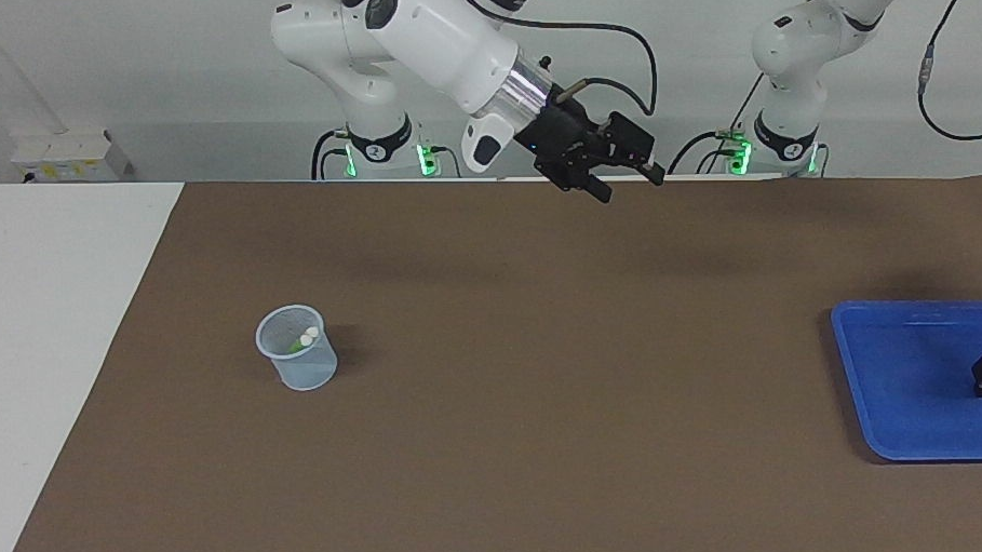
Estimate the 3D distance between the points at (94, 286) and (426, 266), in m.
0.532
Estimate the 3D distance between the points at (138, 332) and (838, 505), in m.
1.069
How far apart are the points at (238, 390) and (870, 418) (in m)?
0.922
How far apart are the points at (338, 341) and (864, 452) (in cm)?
79.6
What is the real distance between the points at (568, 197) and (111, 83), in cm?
138.4
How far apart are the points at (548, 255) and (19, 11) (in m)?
1.477
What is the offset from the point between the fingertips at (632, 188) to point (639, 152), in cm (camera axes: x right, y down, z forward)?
0.1, -2.2, -8.8
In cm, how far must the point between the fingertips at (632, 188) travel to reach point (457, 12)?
28.8
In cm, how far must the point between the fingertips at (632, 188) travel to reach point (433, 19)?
30.3
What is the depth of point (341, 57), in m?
1.118
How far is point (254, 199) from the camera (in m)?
1.202
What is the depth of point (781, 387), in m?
0.999
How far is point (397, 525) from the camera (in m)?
0.868
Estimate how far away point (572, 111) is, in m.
0.697
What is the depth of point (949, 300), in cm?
107.9
